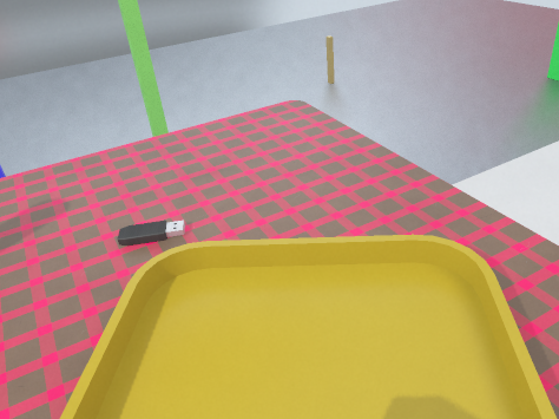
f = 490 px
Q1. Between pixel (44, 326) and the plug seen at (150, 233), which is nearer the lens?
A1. pixel (44, 326)

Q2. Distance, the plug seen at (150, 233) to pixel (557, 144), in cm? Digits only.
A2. 34

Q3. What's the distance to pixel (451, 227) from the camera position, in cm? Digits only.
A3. 32

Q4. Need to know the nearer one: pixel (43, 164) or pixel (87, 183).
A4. pixel (87, 183)

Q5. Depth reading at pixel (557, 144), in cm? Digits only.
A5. 41

